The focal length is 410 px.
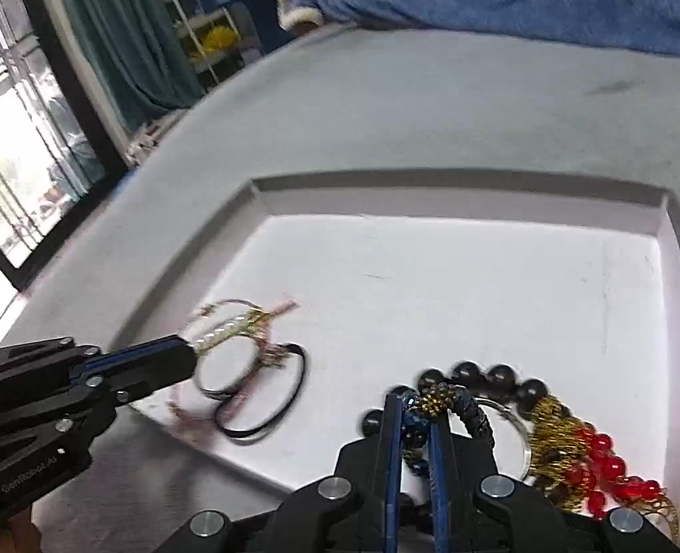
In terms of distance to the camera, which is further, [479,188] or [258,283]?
[258,283]

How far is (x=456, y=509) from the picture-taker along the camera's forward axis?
0.220 ft

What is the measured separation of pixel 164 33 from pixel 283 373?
2.12 metres

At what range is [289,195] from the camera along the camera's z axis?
30.4cm

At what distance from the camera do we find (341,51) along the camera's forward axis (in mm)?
718

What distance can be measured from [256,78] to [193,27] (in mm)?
1571

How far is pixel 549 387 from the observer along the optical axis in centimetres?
15.2

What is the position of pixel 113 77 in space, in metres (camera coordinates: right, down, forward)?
(-1.098, -0.928, 1.543)

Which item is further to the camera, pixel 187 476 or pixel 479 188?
pixel 479 188

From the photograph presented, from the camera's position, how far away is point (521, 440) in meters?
0.14

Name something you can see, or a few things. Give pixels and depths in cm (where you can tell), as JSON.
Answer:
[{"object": "black bead bracelet", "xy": [497, 378]}, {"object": "shallow white tray", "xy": [483, 286], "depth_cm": 20.4}]

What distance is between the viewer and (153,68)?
166.7cm

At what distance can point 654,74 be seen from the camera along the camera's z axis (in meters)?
0.35

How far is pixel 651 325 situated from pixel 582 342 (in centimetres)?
3.8

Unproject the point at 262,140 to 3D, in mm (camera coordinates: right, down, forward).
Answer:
(-98, -165, 475)

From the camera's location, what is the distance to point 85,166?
1801mm

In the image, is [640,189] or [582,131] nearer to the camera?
[640,189]

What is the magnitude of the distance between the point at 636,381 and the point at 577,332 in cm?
3.7
